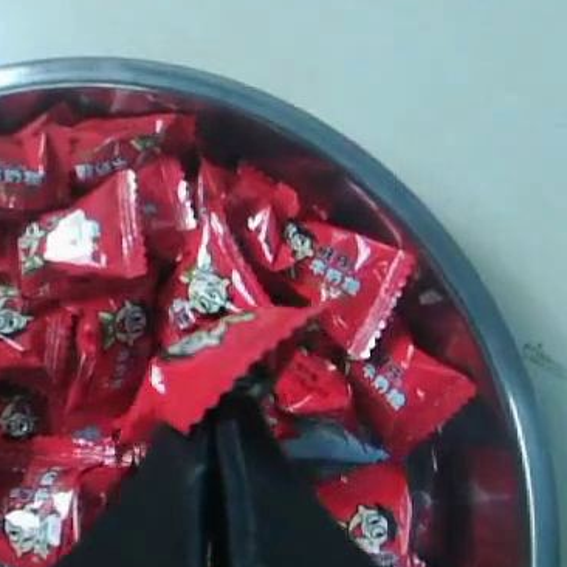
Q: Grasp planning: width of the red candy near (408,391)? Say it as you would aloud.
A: Twenty-four millimetres
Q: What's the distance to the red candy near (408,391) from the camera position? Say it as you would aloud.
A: Two hundred one millimetres
